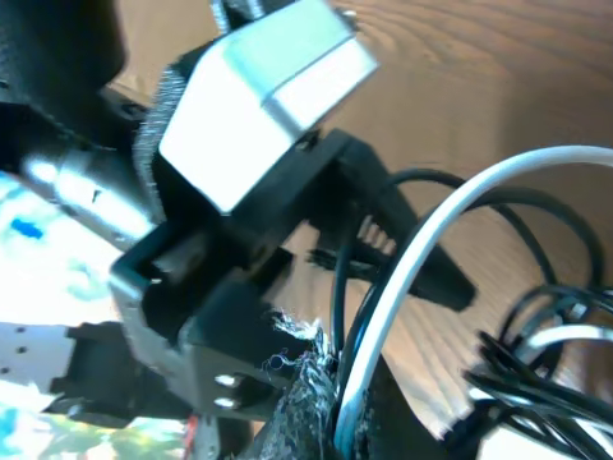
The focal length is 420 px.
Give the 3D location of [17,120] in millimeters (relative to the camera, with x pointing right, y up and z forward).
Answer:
(-110, 42, 163)

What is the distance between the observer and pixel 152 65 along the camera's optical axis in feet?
2.70

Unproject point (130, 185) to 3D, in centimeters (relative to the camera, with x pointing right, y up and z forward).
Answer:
(-6.2, 1.6, 15.1)

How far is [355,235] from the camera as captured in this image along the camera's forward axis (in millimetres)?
170

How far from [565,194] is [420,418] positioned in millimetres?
149

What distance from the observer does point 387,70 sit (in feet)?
1.29

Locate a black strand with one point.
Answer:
(339,291)

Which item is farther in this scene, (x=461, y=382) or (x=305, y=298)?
(x=305, y=298)

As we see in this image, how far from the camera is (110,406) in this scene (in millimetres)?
392

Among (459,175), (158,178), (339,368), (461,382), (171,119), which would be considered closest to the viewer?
(339,368)

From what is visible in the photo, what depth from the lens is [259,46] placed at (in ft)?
0.27

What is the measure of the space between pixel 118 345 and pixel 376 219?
35.2 cm

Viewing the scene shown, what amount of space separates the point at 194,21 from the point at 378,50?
514 millimetres

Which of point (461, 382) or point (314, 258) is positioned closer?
point (314, 258)

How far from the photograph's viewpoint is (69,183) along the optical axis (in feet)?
0.52

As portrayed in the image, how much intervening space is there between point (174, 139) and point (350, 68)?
4.5 cm

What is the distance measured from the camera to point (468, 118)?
0.28 m

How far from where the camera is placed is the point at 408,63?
0.37 m

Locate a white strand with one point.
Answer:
(538, 159)
